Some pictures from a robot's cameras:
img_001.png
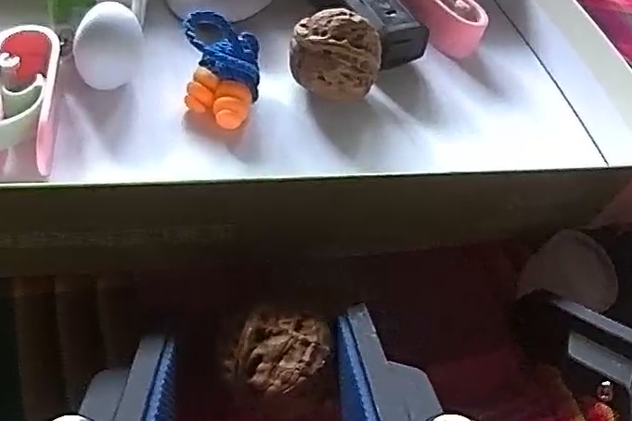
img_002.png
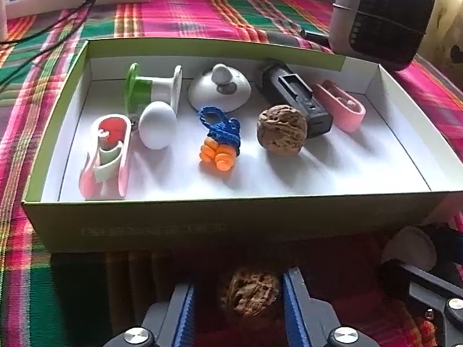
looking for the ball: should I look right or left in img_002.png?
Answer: left
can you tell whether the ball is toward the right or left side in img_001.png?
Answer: left
